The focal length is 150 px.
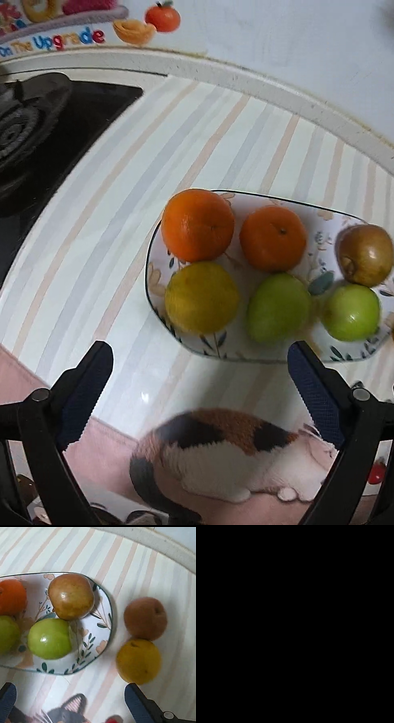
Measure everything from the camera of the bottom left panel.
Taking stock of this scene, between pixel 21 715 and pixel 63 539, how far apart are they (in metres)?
0.355

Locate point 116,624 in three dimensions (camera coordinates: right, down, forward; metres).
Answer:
(0.029, -0.001, 0.233)

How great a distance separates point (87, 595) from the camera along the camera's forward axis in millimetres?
180

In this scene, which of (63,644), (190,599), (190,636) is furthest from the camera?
(190,599)

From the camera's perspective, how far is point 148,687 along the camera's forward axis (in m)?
0.210

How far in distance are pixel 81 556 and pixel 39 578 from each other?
0.095m

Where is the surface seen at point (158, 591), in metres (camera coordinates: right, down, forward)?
(0.115, -0.064, 0.256)

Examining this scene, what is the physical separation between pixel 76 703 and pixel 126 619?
0.470ft

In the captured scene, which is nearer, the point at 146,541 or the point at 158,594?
the point at 158,594

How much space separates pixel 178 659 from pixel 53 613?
8.86 inches

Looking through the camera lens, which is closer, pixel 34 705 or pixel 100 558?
pixel 34 705

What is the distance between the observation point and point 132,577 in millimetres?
260

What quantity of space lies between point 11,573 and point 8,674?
0.656 feet

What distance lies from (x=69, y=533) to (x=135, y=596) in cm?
20.1

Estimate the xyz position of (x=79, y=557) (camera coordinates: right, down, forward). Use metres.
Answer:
(-0.031, -0.132, 0.266)

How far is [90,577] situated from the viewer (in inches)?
10.01

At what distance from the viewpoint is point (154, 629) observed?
180mm

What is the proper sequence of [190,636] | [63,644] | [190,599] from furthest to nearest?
[190,599] → [190,636] → [63,644]

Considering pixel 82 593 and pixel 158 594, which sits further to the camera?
pixel 158 594

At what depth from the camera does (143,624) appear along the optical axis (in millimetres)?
181

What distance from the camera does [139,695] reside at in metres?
0.095

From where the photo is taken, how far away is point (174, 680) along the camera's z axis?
0.216 m

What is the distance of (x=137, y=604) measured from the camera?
0.191 metres
